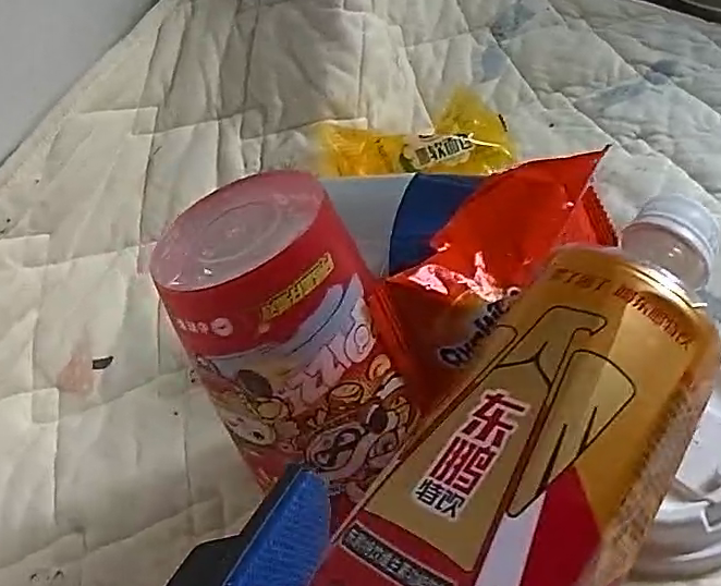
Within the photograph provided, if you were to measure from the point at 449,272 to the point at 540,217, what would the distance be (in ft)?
0.128

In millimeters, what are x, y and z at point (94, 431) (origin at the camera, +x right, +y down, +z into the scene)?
(-136, 66, 312)

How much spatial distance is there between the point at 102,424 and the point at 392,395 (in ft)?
0.599

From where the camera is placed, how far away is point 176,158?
383 mm

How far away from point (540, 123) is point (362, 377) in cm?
27.3

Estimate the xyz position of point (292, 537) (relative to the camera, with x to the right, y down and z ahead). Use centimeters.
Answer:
(-1.3, 3.9, 10.6)

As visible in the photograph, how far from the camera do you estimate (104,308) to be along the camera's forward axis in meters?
0.350

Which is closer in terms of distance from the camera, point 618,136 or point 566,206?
point 566,206

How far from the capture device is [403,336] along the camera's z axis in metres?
0.204

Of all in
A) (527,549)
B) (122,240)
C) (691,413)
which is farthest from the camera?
(122,240)

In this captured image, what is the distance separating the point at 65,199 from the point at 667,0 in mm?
540

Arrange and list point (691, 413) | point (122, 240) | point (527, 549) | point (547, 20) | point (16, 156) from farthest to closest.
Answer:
point (547, 20) > point (122, 240) > point (16, 156) > point (691, 413) > point (527, 549)

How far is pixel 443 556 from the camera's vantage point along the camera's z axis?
141 millimetres

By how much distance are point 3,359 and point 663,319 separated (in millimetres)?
306

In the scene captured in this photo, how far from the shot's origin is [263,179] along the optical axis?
8.12 inches

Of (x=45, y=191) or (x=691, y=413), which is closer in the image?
(x=691, y=413)

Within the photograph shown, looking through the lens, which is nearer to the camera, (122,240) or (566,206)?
(566,206)

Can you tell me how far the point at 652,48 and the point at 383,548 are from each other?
16.45 inches

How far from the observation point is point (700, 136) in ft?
1.147

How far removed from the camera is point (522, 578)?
0.134 m

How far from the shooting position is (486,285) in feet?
0.671

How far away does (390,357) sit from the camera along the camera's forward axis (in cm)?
20.3

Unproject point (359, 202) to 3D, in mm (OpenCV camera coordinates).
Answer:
(-1, -37, 277)
